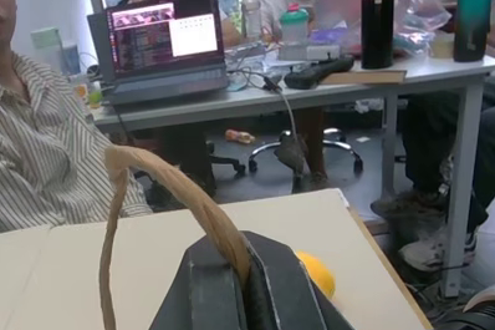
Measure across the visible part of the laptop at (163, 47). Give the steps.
Real size ≈ 36.2 cm
Edge pixels: (98, 58), (221, 38)
Size in pixels = √((221 - 98)² + (58 - 38)²) = 125 px
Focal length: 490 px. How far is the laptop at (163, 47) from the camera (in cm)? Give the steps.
Depth = focal length × real size / size in pixels = 490 × 36.2 / 125 = 141.9 cm
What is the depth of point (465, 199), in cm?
121.5
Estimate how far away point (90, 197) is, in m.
1.065
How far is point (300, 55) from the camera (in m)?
1.398
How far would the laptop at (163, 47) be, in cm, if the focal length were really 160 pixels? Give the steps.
Depth = focal length × real size / size in pixels = 160 × 36.2 / 125 = 46.3 cm
